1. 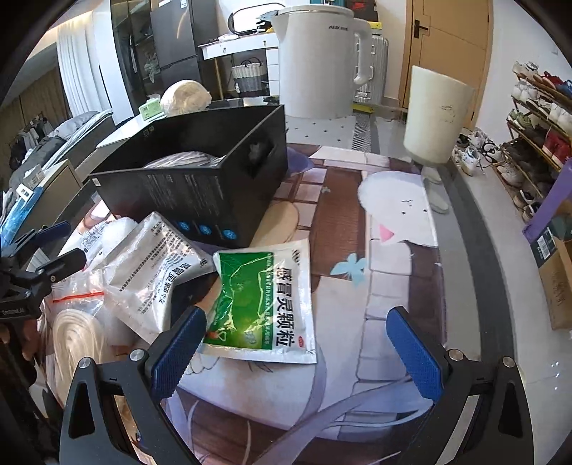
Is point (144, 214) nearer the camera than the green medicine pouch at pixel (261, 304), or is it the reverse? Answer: In this photo, of point (144, 214) and the green medicine pouch at pixel (261, 304), the one closer to the camera is the green medicine pouch at pixel (261, 304).
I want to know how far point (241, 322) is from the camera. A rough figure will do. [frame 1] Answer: Point (241, 322) lies at roughly 123mm from the camera.
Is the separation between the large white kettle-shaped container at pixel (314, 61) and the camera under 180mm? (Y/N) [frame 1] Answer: N
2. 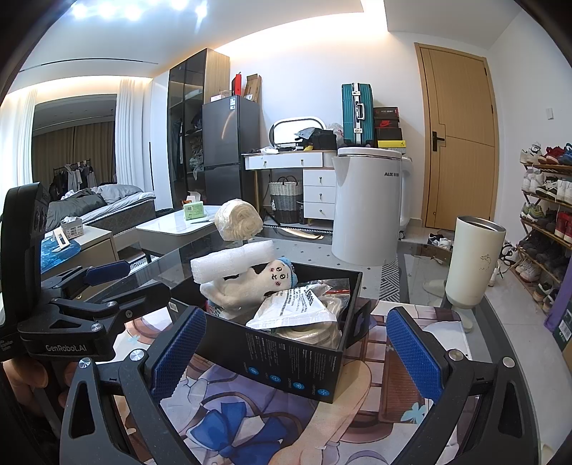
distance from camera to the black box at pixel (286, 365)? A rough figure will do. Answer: Relative to the camera, the black box at pixel (286, 365) sits at a depth of 149mm.
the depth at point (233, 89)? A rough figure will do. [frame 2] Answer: Point (233, 89) sits 2104mm from the camera.
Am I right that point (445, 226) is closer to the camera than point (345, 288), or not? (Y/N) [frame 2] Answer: N
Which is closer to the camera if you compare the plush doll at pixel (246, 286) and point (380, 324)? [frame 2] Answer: Of point (380, 324) and the plush doll at pixel (246, 286), the one nearer the lens is the plush doll at pixel (246, 286).
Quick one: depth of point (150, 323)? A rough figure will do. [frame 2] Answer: The camera is separated from point (150, 323) by 244mm.
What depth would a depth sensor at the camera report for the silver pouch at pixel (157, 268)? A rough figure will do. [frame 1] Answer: The depth of the silver pouch at pixel (157, 268) is 123mm.
